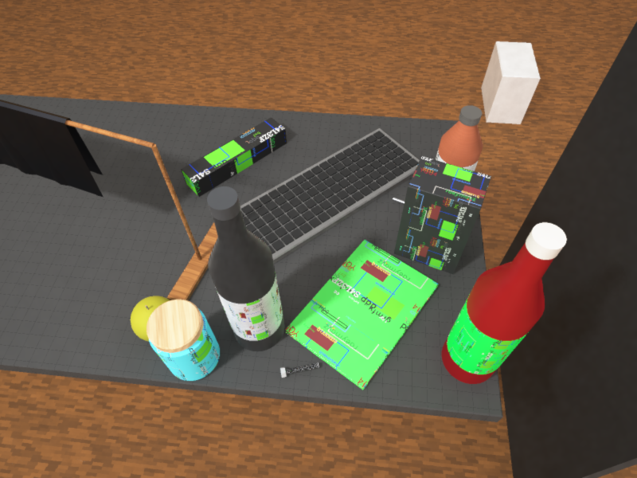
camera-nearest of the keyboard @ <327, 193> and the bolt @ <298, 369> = the bolt
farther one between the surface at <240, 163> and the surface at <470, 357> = the surface at <240, 163>
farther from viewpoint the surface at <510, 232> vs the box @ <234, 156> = the surface at <510, 232>
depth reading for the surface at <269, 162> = 36in
